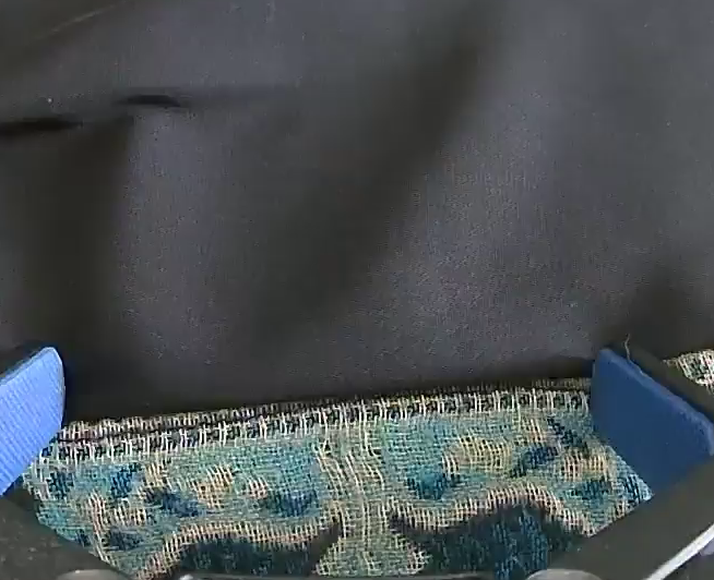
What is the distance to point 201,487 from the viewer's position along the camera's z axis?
14.9 cm

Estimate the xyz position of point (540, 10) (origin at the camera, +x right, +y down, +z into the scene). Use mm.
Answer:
(45, -67, 185)

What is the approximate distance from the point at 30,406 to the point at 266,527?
0.164 ft

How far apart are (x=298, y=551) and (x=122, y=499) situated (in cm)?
3.4

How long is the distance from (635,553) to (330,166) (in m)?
0.115

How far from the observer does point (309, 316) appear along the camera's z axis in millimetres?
155

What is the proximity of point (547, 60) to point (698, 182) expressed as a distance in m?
0.045

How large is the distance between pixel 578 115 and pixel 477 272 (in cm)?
4.6

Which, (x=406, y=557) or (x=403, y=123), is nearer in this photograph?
(x=406, y=557)

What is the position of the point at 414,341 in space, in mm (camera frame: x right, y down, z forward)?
(11, 10, 154)

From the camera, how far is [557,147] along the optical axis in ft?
0.558

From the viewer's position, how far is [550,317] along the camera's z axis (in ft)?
0.513

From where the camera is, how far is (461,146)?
0.169m

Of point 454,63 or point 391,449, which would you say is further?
point 454,63

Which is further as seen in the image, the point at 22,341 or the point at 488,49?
the point at 488,49

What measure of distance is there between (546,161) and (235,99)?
69mm

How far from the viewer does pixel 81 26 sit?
17.1 cm

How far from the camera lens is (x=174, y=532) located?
14.6 centimetres

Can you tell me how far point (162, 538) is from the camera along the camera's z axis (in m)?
0.145

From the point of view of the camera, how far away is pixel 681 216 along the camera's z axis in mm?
164

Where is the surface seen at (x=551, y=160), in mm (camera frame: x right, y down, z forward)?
(42, -27, 169)
